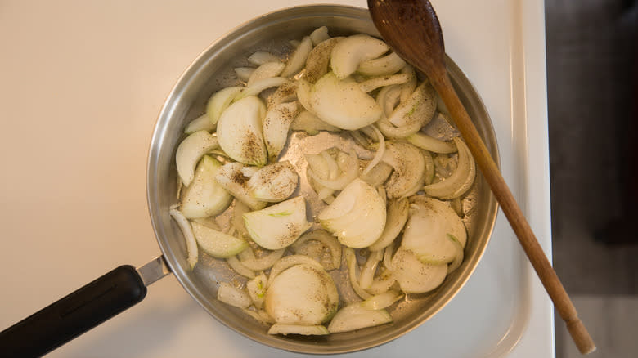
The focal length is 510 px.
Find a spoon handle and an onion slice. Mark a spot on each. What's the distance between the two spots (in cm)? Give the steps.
Spoon handle: at (514, 216), depth ≈ 37.1 cm
Onion slice: at (357, 319), depth ≈ 42.5 cm
Offset across the image ≈ 14.2 cm
Depth offset = 42.5 - 37.1 = 5.4 cm
Total distance = sqrt(offset across the image^2 + depth offset^2) = sqrt(14.2^2 + 5.4^2) = 15.2 cm
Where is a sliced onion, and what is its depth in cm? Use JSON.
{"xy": [302, 296], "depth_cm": 42.5}
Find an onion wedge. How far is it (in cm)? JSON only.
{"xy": [343, 103], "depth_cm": 43.4}
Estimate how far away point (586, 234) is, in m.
0.598
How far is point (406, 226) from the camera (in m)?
0.436
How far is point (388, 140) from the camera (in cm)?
44.9
